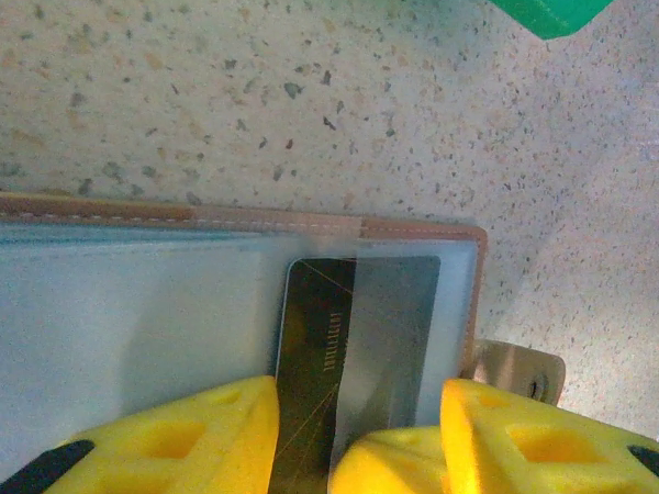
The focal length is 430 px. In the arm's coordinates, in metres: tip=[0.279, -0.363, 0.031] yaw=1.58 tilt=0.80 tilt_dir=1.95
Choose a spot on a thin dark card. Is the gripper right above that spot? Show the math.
Thin dark card: at (320, 345)
Going straight down, the gripper lands at: (320, 379)
Gap right in the image ≈ 0.001 m
Gap up in the image ≈ 0.008 m
Image right, in the arm's axes = (cos(yaw), sin(yaw)) = (cos(1.58), sin(1.58)) = (-0.009, 1.000)
Image up, in the arm's axes = (-sin(yaw), cos(yaw)) = (-1.000, -0.009)
Move = gap right × image right + gap up × image up = 0.001 × (-0.009, 1.000) + 0.008 × (-1.000, -0.009) = (-0.008, 0.001) m
New position = tip + move = (0.279, -0.363) + (-0.008, 0.001) = (0.271, -0.362) m
Distance to move = √((-0.008)² + 0.001²) = 0.008 m
Lined up (within 0.02 m)? 0.008 < 0.02, so yes
